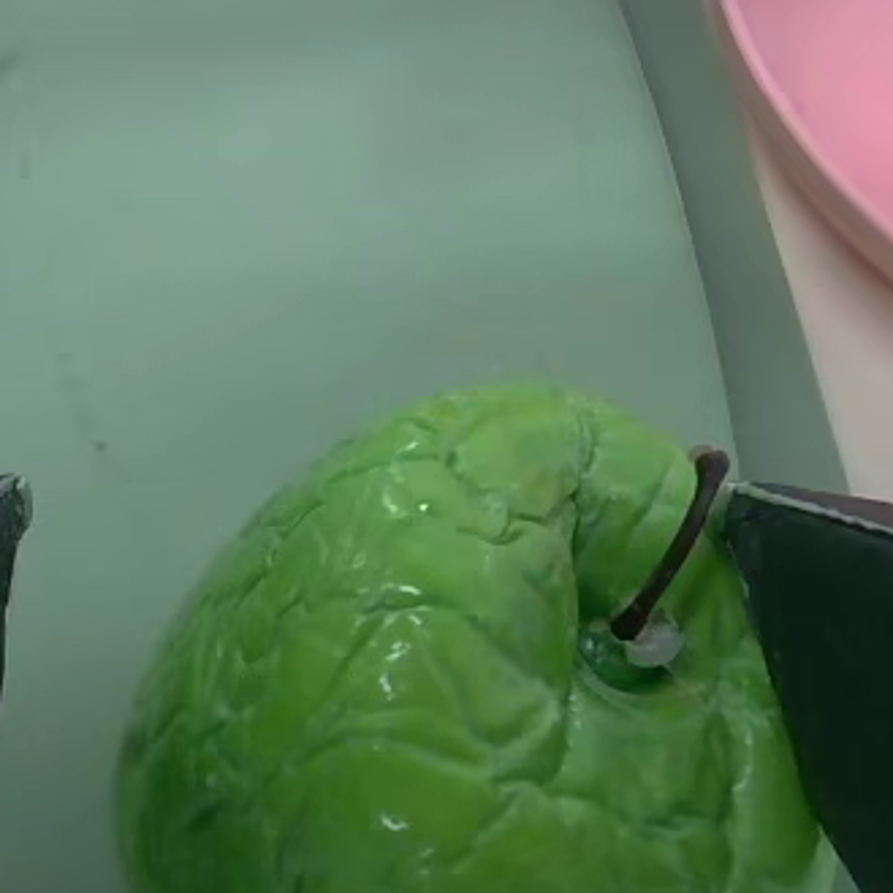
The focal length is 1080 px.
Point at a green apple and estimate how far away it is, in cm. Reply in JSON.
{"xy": [408, 774], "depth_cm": 7.6}
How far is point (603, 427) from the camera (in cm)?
9.8
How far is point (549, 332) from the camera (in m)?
0.177
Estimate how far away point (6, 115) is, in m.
0.193
